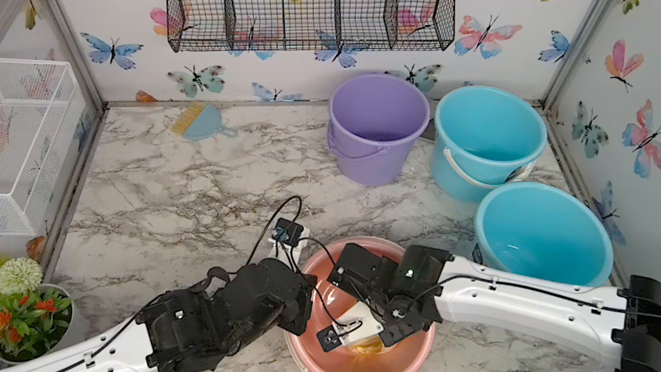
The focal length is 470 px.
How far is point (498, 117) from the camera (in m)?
0.974
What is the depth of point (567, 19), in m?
1.067
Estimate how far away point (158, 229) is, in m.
1.008
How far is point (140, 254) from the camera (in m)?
0.971
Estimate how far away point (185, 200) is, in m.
1.051
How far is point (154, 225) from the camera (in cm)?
101.2
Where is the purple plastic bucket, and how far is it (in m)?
(372, 139), 0.928 m
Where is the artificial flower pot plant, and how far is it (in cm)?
(29, 311), 71.8 cm
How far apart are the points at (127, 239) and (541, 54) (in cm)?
105.6
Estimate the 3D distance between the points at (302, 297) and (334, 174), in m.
0.493
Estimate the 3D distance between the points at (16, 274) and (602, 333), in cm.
80.2
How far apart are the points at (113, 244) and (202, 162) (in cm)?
26.4
